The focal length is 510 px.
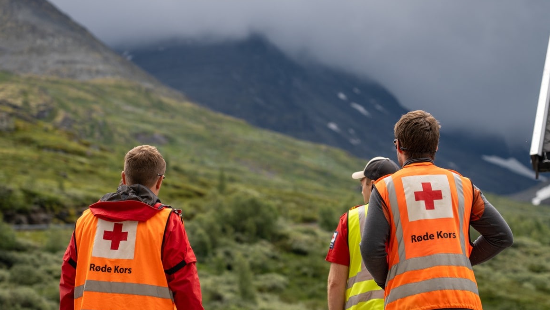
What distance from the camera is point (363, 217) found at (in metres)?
4.64

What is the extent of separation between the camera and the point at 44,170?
73.1 m

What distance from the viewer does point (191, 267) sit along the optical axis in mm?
4242

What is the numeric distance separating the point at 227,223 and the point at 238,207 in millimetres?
1794

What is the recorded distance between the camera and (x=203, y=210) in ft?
191

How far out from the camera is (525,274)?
133 ft

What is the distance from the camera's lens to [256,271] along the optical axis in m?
37.2

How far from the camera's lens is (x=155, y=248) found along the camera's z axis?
4202 mm

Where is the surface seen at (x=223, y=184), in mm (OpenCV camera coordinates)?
(-7069, 4074, 70680)

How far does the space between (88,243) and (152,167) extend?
833 millimetres

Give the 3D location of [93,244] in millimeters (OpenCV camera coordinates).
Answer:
(-1516, 751, 4299)

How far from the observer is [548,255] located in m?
50.4

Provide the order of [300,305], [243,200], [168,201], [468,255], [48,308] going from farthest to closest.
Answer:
[168,201]
[243,200]
[300,305]
[48,308]
[468,255]

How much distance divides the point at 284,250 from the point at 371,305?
39.7m

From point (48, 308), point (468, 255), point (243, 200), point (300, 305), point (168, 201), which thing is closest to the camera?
point (468, 255)

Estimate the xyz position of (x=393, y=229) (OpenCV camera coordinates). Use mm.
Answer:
(898, 564, 3909)

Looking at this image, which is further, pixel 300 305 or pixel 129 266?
pixel 300 305

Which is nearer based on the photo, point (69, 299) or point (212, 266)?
point (69, 299)

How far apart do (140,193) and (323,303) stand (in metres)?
29.2

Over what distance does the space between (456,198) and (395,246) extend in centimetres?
60

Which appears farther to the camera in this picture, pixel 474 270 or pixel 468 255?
pixel 474 270

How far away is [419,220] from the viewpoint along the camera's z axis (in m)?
3.82

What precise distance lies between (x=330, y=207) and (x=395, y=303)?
54769 millimetres
